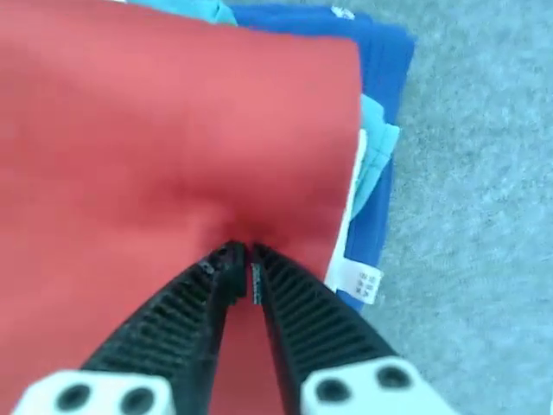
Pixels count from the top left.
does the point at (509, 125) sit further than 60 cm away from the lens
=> no
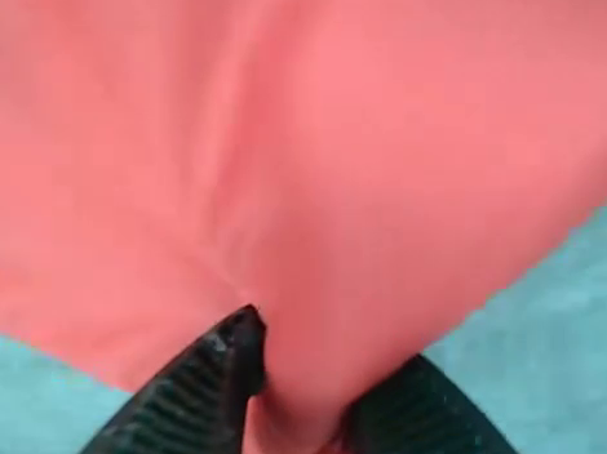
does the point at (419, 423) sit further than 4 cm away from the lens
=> yes
